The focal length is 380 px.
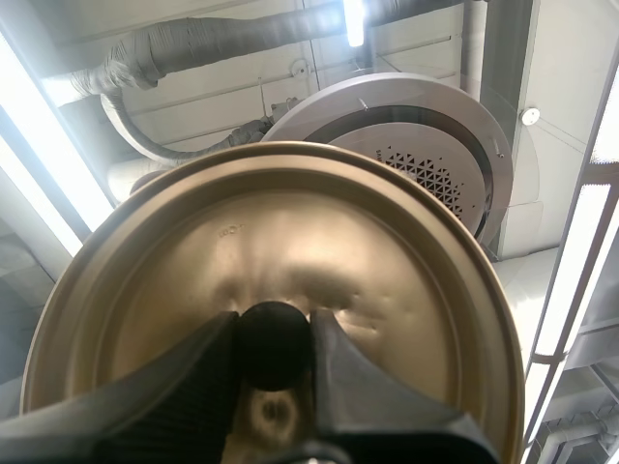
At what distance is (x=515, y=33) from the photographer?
5.719 ft

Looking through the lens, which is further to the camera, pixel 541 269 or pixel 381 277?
pixel 541 269

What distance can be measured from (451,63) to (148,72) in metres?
1.654

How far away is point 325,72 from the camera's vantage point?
204.3 cm

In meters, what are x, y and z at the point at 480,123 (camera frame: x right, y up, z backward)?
(0.518, 0.341, -1.182)

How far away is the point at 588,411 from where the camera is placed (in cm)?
362.1

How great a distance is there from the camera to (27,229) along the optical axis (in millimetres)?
1738

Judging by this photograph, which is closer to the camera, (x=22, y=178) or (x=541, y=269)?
(x=22, y=178)

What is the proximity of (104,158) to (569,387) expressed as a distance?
13.784 feet

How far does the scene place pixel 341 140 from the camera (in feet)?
3.753

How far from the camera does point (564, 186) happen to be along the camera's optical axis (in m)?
2.013

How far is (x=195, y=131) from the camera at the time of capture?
216.0 centimetres

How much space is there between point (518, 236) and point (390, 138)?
1439 mm

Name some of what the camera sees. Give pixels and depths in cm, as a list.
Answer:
- lid [289,232]: 15.6 cm

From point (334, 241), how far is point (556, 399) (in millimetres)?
4280

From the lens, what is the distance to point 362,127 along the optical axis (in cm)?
114.7

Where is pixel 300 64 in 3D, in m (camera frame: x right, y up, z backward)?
(-0.086, 0.895, -2.011)

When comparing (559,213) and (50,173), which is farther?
(559,213)
